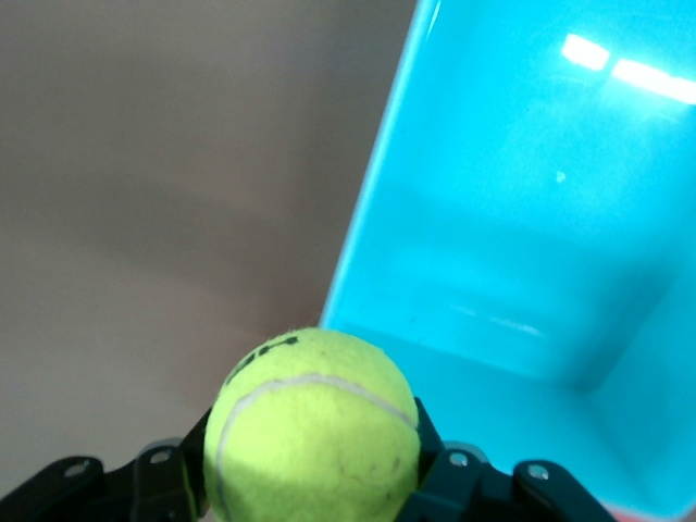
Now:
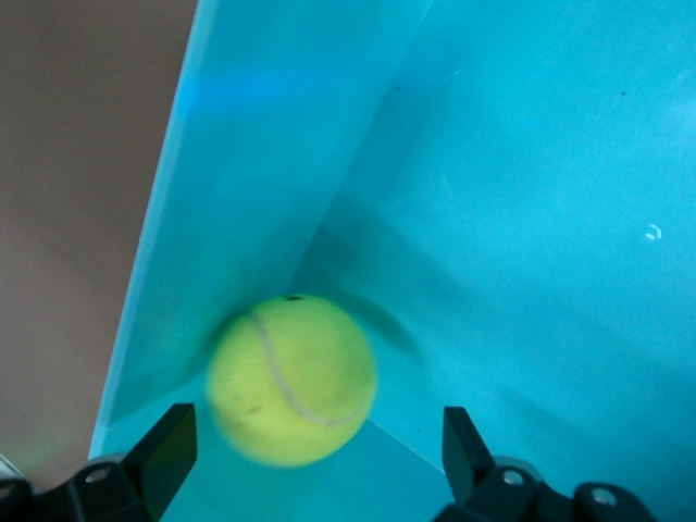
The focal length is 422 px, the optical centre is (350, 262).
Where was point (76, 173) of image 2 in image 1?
[163, 243]
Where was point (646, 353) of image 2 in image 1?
[570, 235]
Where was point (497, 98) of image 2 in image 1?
[462, 123]
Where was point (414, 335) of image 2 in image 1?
[445, 271]
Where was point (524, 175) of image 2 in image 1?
[486, 160]
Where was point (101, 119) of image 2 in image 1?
[184, 197]
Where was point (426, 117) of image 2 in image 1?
[425, 142]
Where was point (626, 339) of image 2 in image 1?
[559, 231]
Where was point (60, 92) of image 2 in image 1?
[143, 187]
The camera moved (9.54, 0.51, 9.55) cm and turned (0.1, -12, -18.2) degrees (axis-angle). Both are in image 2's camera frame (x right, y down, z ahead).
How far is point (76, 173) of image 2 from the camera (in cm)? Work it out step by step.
Match in image 1: (163, 243)
Lens distortion: small
Corrected for the turn = (163, 243) rotated by (-0.1, 12, 18.2) degrees = (274, 204)
Disparity in x = 274 - 76 = 198 px
Pixels from centre = 274 - 350 = -76 px
Depth = (focal length × move right - pixels from centre × move ahead) / disparity = (422 × 9.54 - (-76) × 9.55) / 198 = (4025.88 - (-725.8)) / 198 = 4751.68 / 198 = 24.0 cm
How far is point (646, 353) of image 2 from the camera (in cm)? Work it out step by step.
Match in image 1: (570, 235)
Lens distortion: small
Corrected for the turn = (570, 235) rotated by (-0.1, 12, 18.2) degrees = (694, 328)
Disparity in x = 694 - 646 = 48 px
Pixels from centre = 694 - 350 = 344 px
Depth = (focal length × move right - pixels from centre × move ahead) / disparity = (422 × 9.54 - 344 × 9.55) / 48 = (4025.88 - 3285.2) / 48 = 740.68 / 48 = 15.4 cm
